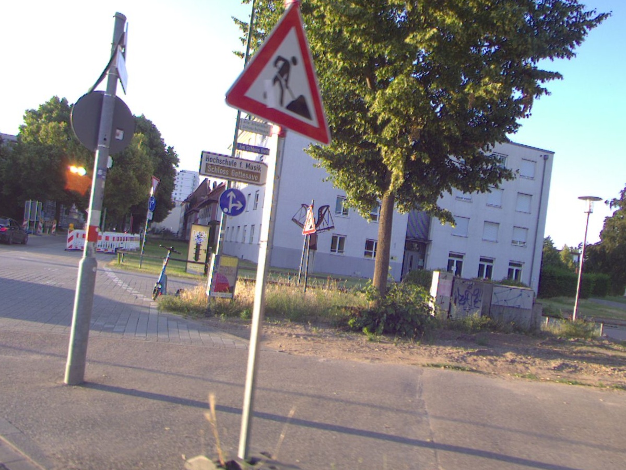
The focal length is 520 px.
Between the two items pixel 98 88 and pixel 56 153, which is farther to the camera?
pixel 56 153

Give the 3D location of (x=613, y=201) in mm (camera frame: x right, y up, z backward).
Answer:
(41802, 4503, -70580)

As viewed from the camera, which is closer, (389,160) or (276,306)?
(389,160)

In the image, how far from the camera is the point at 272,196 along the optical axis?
3610cm

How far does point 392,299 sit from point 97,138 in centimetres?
749

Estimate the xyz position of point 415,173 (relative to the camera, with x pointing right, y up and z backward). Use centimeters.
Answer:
(223, 128, -1120)

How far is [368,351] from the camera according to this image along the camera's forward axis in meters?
8.77

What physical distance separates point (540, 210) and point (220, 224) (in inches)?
1437

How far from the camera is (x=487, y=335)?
39.4ft

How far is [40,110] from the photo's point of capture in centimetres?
7202

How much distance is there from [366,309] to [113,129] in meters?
8.62

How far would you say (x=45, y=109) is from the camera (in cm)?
7220

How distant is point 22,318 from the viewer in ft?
26.7

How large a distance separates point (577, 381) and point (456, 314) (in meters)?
5.52

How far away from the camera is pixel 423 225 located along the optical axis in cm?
4028

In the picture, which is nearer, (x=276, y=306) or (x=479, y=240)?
(x=276, y=306)

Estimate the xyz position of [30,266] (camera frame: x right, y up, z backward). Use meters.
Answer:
(-9.15, -1.01, -16.96)

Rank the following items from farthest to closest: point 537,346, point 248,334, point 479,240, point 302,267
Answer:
point 479,240 → point 302,267 → point 537,346 → point 248,334

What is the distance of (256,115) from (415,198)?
29.2 ft

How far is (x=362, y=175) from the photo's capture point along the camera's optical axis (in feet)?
37.8

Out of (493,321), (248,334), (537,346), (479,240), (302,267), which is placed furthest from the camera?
(479,240)

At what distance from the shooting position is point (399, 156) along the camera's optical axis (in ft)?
31.2

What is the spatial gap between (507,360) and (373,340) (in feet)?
7.92
